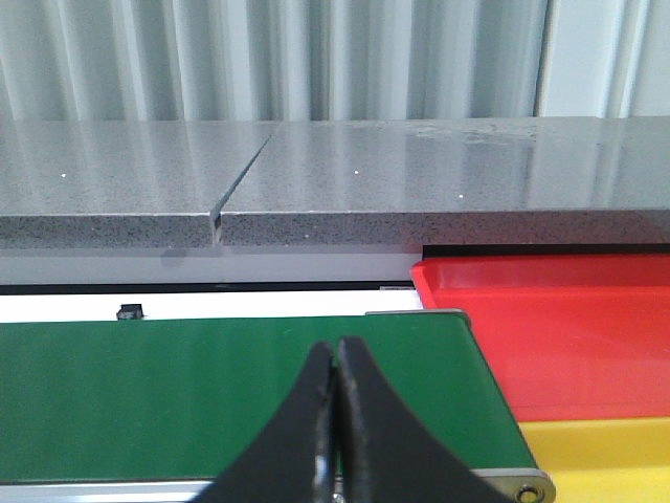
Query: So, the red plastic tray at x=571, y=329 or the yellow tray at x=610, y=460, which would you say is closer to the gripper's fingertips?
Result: The yellow tray.
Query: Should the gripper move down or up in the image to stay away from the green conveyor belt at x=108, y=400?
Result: Up.
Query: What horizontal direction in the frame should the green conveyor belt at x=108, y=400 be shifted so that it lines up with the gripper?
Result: Right.
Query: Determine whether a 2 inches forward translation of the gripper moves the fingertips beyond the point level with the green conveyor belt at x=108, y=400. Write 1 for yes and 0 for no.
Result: 0
